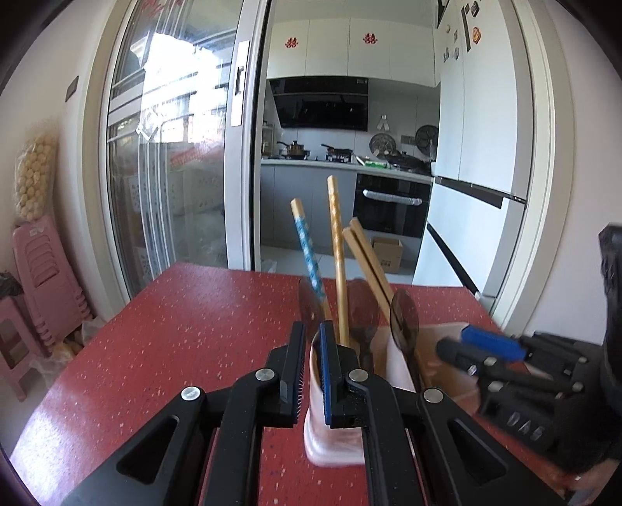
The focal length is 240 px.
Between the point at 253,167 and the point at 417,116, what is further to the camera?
the point at 417,116

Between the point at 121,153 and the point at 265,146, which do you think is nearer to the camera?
the point at 121,153

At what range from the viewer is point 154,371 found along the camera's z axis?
256mm

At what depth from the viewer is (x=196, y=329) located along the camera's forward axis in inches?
13.76

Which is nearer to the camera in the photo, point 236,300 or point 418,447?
point 418,447

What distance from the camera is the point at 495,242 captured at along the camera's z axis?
19.48 inches

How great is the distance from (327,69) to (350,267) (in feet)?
5.613

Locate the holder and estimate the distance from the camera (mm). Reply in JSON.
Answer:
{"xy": [331, 435], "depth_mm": 148}

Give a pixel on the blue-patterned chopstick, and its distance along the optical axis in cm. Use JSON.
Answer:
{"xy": [306, 249], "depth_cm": 18.0}

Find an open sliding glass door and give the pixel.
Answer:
(186, 155)

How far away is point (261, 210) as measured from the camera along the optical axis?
206.6 centimetres

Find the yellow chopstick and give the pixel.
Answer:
[336,249]

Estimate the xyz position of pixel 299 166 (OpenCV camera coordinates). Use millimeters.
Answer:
(-113, -809, 1829)

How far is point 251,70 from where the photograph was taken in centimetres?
38.2

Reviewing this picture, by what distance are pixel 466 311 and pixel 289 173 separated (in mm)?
1762

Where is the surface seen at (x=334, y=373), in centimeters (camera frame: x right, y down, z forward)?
(0.7, 3.9, 8.1)

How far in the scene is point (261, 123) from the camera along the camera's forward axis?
485 mm

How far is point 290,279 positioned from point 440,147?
114.6 cm

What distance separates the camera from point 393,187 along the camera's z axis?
67.89 inches

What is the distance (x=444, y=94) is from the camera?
91.3 cm

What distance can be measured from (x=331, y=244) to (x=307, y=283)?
1.886 metres
